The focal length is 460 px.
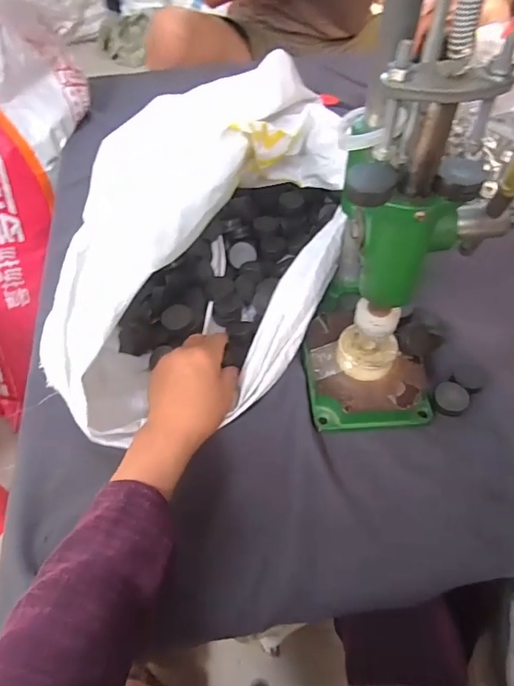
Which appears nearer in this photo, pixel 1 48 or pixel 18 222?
pixel 1 48

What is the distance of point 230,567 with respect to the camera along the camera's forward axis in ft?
1.217

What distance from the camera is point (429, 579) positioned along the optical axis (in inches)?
14.53

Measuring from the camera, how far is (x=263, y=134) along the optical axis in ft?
1.513

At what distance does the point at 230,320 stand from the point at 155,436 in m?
0.195

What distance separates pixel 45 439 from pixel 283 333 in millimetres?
247

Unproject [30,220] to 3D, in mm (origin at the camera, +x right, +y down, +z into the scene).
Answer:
(-392, -211, 795)

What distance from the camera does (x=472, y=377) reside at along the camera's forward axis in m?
0.488

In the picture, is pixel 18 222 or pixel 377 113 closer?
pixel 377 113

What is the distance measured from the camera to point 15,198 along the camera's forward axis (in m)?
0.758

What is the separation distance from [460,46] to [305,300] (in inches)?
10.34

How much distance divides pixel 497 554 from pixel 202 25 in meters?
1.045

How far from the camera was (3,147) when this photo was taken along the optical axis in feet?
2.330

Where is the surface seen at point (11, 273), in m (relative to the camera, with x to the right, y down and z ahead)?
(-0.446, -0.126, 0.834)

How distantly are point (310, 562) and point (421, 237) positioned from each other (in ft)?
0.897

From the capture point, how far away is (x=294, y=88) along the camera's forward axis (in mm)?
656

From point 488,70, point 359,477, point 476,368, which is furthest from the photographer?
point 476,368

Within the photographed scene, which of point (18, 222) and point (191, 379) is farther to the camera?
point (18, 222)

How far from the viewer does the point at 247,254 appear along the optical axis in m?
0.559

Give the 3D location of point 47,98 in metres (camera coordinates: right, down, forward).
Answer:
(-0.341, -0.398, 0.749)

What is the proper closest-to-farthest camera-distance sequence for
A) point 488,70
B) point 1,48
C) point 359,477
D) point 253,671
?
point 488,70, point 359,477, point 1,48, point 253,671

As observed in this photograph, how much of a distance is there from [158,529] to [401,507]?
0.679 feet

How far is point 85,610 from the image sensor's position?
29.3cm
